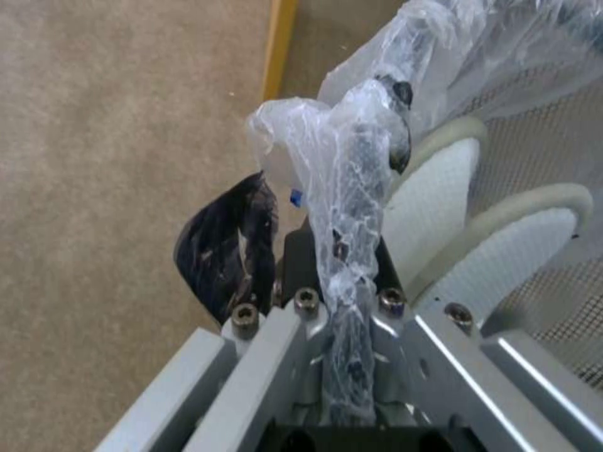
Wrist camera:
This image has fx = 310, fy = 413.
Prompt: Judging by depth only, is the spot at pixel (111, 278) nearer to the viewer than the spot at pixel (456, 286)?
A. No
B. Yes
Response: A

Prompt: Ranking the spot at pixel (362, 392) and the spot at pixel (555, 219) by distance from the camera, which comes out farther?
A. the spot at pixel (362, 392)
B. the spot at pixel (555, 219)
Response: B

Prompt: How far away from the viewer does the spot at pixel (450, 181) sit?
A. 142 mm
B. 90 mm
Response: A

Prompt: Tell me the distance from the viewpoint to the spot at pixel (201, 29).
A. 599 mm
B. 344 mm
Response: A

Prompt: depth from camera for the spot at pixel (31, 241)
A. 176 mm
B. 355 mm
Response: B

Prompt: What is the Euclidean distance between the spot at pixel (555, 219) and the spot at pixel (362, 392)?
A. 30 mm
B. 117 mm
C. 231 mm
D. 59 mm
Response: B

